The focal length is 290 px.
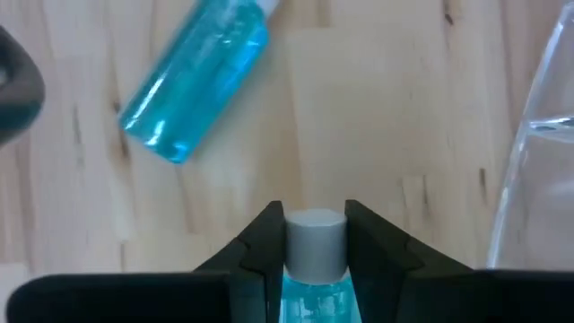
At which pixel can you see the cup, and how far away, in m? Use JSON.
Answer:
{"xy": [538, 153], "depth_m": 0.129}

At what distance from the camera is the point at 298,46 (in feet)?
0.427

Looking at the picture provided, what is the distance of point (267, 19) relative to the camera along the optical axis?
4.70 inches

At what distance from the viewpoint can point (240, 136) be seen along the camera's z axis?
5.17 inches

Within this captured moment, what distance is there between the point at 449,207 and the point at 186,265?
4.81 inches

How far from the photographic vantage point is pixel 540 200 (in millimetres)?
129

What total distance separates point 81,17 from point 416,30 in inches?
6.01

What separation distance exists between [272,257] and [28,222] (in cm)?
13.4

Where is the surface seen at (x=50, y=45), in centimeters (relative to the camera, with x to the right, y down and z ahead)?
(-10.9, -5.5, 13.2)

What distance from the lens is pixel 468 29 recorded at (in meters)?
0.129

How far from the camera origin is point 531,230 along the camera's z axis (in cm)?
12.9

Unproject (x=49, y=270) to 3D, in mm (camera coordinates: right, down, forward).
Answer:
(-111, 50, 134)

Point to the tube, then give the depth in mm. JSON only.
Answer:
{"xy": [313, 251], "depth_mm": 90}

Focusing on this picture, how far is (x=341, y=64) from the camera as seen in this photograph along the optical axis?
5.12 inches

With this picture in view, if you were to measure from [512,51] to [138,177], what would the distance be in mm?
178

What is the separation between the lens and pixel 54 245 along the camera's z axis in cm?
13.4
